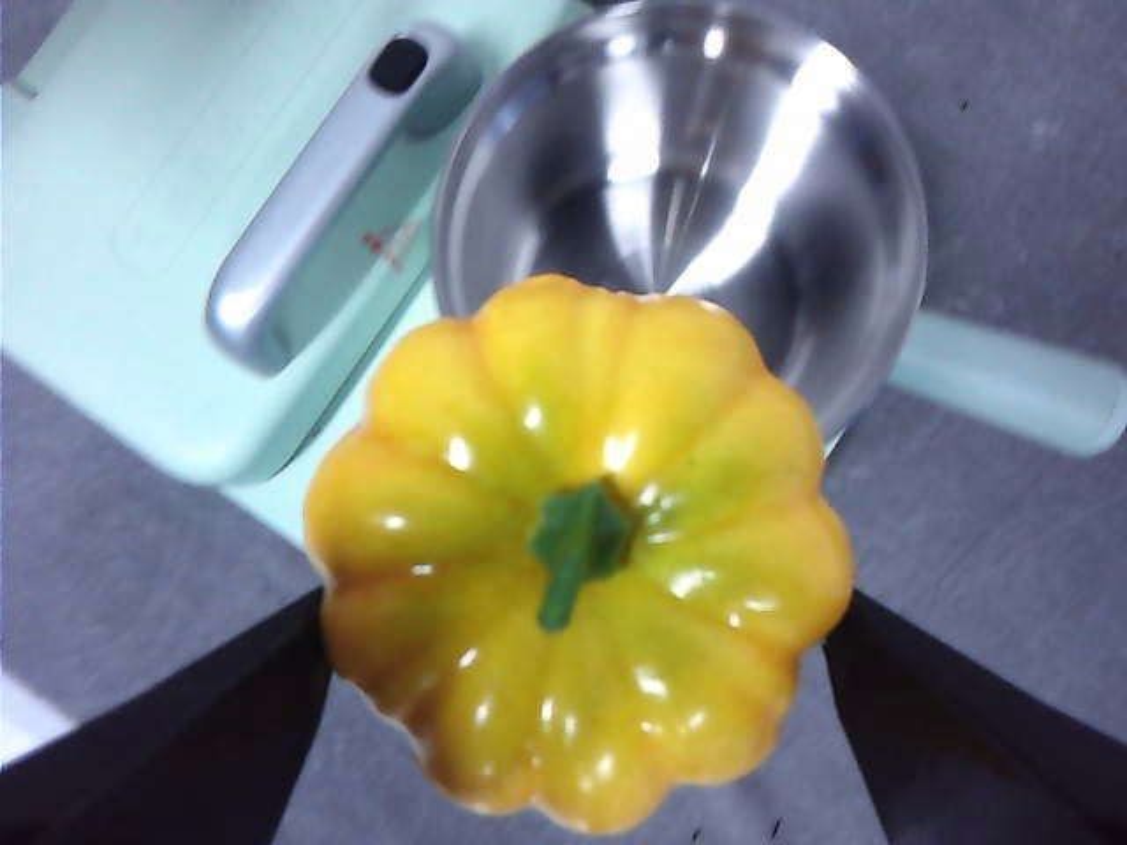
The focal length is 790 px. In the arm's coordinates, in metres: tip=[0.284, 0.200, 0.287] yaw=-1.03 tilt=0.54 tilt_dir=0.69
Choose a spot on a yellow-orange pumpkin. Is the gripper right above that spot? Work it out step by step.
Yellow-orange pumpkin: pixel (581, 544)
Where the gripper would land: (583, 610)
Error right in the image ~ 0.003 m
Error up in the image ~ 0.010 m
Image right, in the arm's axes = (cos(yaw), sin(yaw)) = (cos(-1.03), sin(-1.03)) = (0.515, -0.857)
Image up, in the arm's axes = (-sin(yaw), cos(yaw)) = (0.857, 0.515)
Move = error right * image right + error up * image up = 0.003 * (0.515, -0.857) + 0.010 * (0.857, 0.515) = (0.010, 0.003) m
Target = tip + move = (0.284, 0.200) + (0.010, 0.003) = (0.294, 0.203) m
Length of the move = sqrt(0.010**2 + 0.003**2) = 0.010 m
Lined up (within 0.02 m)? 0.010 < 0.02, so yes
